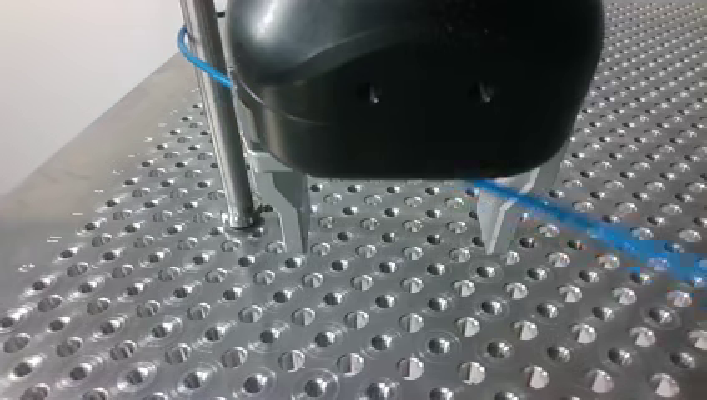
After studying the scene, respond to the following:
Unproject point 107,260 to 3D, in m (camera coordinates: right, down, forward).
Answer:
(-0.108, 0.019, 0.219)

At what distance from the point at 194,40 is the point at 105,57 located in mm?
1129

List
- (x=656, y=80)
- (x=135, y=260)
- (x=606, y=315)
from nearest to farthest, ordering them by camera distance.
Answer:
(x=606, y=315)
(x=135, y=260)
(x=656, y=80)

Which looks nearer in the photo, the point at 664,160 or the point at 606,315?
the point at 606,315

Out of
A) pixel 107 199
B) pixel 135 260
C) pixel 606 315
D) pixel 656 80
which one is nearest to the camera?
pixel 606 315

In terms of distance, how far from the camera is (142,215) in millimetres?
246

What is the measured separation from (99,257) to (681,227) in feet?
0.842

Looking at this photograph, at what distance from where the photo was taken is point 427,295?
19.6 cm

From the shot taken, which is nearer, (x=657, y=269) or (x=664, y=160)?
(x=657, y=269)

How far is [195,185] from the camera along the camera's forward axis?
0.876 ft

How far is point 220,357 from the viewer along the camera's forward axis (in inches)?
6.89

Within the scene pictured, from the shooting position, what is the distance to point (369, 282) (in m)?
0.205

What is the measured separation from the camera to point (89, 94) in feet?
3.963

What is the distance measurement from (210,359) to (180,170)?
0.138 meters

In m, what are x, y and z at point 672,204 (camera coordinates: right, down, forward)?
(0.149, -0.006, 0.242)

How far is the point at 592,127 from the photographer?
309mm

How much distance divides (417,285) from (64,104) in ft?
4.235

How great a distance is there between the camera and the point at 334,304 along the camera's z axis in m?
0.196

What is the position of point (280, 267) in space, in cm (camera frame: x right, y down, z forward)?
(-3.3, 2.2, 21.2)

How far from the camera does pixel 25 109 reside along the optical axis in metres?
1.233

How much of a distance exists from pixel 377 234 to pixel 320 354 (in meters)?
0.070

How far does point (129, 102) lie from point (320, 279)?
239 mm

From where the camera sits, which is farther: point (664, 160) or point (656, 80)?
point (656, 80)
